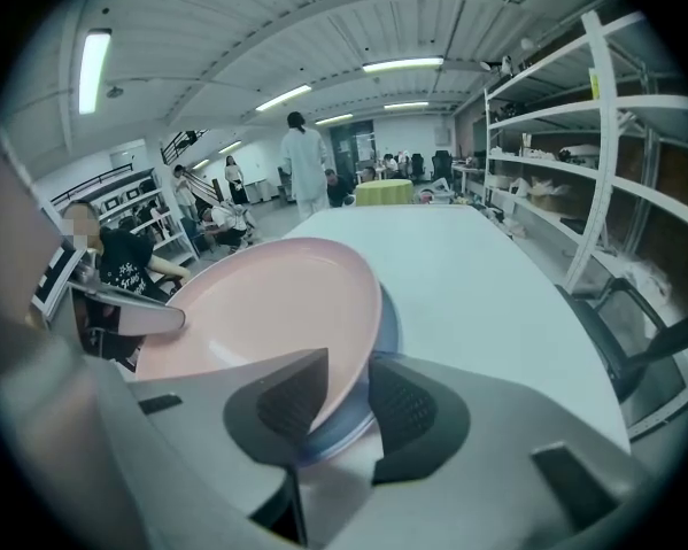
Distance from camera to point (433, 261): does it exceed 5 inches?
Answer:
Yep
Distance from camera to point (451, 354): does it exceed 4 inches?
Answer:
Yep
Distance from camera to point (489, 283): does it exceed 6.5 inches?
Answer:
Yep
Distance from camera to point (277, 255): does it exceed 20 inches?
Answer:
Nope
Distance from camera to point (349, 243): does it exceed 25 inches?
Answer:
Nope
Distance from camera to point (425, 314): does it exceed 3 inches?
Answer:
Yep
